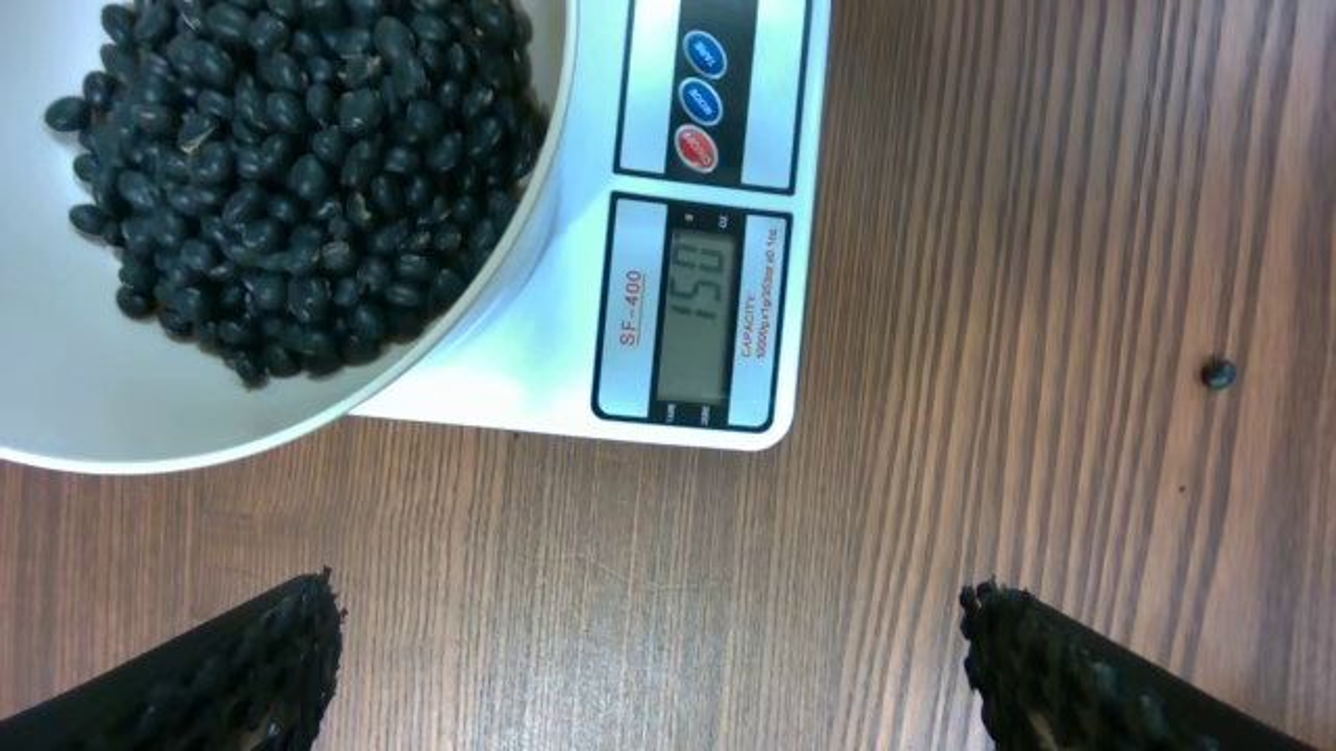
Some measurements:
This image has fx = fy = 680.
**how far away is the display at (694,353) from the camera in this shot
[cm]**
Roughly 20.4 cm.

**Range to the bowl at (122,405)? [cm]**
Somewhere near 14.9 cm.

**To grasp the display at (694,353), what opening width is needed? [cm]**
That'd be about 2.0 cm.

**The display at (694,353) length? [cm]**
I'd put the display at (694,353) at 5.0 cm.

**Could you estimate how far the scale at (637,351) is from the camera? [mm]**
Roughly 203 mm.

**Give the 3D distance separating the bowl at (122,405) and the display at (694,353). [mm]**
Close to 141 mm.

